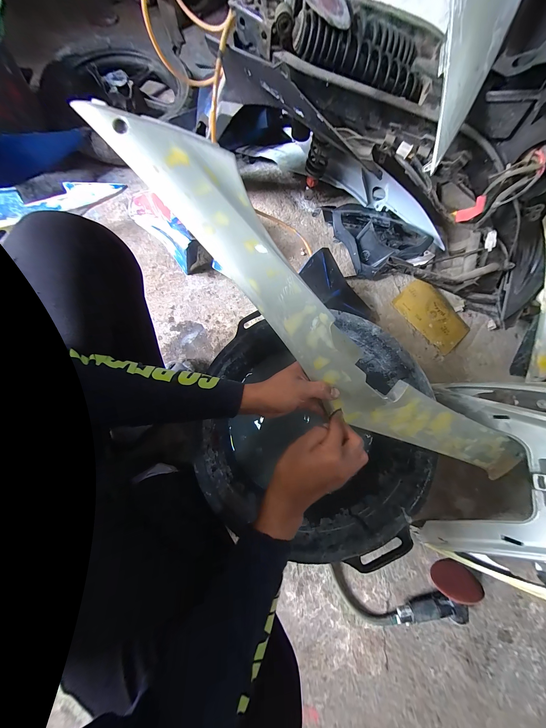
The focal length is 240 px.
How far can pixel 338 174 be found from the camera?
74.0cm

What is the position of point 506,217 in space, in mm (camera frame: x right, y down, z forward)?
(470, -294, 478)

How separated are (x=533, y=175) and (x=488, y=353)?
0.481 metres

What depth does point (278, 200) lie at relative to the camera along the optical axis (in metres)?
0.799

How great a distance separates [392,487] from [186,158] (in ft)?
1.956

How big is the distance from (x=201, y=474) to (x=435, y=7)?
115.7 cm

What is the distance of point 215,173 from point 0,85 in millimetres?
856

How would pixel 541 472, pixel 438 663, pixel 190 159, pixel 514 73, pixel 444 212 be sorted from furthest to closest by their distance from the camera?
pixel 438 663
pixel 444 212
pixel 541 472
pixel 514 73
pixel 190 159

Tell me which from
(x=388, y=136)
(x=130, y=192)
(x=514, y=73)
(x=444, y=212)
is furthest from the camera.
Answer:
(x=130, y=192)

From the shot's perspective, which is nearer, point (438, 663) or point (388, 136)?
point (388, 136)

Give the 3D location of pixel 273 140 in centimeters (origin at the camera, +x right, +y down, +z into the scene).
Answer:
(0.2, -74.1, 78.8)

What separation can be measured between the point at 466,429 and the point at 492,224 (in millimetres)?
429

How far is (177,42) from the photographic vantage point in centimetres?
86.9

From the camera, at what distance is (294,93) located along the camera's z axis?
15.77 inches

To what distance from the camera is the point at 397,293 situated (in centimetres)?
75.0

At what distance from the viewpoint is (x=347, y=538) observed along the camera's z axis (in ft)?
1.349

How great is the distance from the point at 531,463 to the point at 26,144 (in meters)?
1.353

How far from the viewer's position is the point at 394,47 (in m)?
0.419

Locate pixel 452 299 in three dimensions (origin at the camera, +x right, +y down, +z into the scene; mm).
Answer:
(565, -203, 748)

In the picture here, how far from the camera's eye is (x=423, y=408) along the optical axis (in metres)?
0.381

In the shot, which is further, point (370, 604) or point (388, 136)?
point (370, 604)

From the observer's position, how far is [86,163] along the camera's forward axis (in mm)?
736
